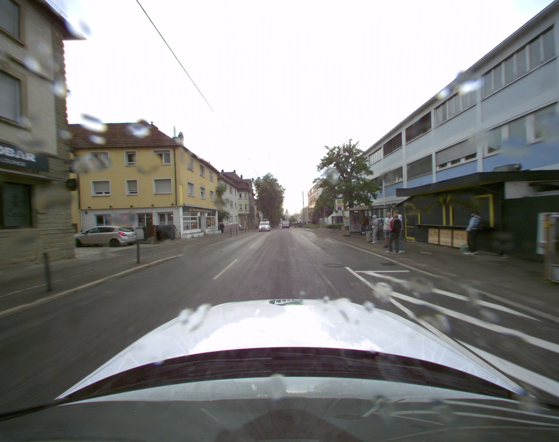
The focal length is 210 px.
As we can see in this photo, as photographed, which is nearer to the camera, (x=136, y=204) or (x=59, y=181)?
(x=59, y=181)

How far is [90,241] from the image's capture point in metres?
14.0

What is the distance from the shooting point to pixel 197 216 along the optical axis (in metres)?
25.0

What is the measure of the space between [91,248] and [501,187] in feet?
69.9

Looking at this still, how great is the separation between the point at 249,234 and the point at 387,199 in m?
17.4

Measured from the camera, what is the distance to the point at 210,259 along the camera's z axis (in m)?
9.23

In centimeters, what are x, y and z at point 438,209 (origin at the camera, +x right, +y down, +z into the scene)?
(790, -53, 1065)

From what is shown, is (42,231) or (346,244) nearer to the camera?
(42,231)

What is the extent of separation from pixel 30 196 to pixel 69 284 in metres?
6.19

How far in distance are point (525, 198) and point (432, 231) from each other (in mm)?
4238

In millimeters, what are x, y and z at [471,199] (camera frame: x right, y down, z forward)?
(7900, -828, 8767)

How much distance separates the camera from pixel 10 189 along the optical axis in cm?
791

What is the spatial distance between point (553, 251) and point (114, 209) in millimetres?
27652

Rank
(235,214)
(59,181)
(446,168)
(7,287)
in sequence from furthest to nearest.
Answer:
(235,214), (446,168), (59,181), (7,287)

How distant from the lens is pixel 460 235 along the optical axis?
30.2ft

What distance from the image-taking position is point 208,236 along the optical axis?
25.1 metres

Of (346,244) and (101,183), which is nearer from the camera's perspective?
(346,244)

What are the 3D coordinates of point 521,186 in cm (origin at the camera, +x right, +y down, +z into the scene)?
(847, -118, 745)

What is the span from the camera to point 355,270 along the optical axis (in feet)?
21.0

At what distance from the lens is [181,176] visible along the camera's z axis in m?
20.8

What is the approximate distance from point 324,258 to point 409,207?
968 centimetres

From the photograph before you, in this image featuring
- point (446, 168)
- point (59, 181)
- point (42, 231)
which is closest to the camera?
point (42, 231)

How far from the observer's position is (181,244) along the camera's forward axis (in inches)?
631
